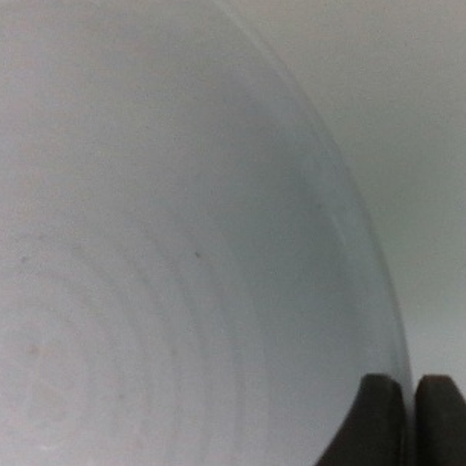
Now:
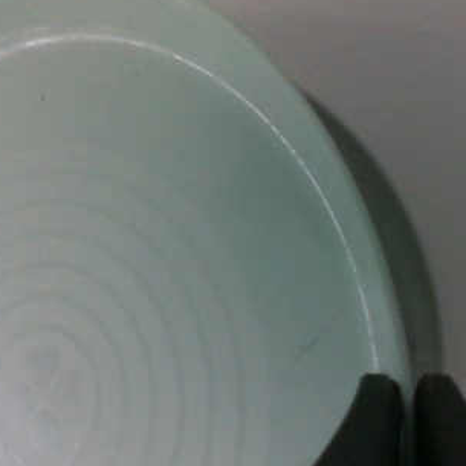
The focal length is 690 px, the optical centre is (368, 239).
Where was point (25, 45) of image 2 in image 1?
out of view
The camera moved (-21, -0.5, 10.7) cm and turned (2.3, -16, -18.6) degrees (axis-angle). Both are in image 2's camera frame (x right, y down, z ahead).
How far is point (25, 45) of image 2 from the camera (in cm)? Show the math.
Match in image 1: out of view, so can't triangulate
Depth by eye ≈ 16.8 cm
